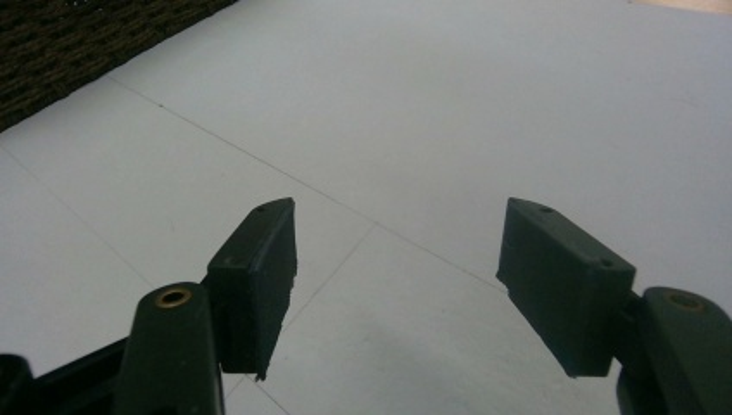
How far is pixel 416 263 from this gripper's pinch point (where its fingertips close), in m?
0.07

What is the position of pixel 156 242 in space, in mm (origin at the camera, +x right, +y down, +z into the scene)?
(-114, 20, 204)

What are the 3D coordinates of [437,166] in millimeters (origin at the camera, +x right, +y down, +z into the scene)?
(42, -23, 218)

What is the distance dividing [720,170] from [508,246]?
0.602 feet

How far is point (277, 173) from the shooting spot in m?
0.23

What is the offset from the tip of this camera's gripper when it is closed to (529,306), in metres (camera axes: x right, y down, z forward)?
(0.029, 0.017, -0.025)

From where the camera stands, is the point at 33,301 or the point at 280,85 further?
the point at 280,85

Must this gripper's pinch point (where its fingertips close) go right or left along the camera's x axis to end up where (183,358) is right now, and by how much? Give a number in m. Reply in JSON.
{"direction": "left", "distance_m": 0.035}

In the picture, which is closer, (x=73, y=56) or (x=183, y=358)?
(x=183, y=358)

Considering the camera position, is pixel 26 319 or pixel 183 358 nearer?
pixel 183 358

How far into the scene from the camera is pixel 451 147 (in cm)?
22.6

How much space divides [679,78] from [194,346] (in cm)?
31.8

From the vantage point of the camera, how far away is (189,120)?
0.27 m

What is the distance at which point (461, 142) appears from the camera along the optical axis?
22.8 cm

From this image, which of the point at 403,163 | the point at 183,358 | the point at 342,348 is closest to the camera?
the point at 183,358

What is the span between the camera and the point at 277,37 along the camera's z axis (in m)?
0.33

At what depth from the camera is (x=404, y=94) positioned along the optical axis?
26.2 cm

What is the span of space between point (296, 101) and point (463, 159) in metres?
0.13

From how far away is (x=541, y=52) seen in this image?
278mm

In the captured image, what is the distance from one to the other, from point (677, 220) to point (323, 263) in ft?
0.57

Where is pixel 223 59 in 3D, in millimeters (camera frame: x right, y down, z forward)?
(-119, -124, 315)

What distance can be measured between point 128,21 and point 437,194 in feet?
1.00

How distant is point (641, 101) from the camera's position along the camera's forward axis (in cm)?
23.5

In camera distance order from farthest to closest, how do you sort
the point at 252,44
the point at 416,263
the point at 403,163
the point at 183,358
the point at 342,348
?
the point at 252,44, the point at 403,163, the point at 416,263, the point at 342,348, the point at 183,358

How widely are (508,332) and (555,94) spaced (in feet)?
0.56

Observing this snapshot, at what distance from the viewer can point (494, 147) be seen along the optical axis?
0.22 meters

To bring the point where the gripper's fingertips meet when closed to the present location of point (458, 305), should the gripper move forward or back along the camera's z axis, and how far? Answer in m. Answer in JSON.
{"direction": "forward", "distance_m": 0.053}
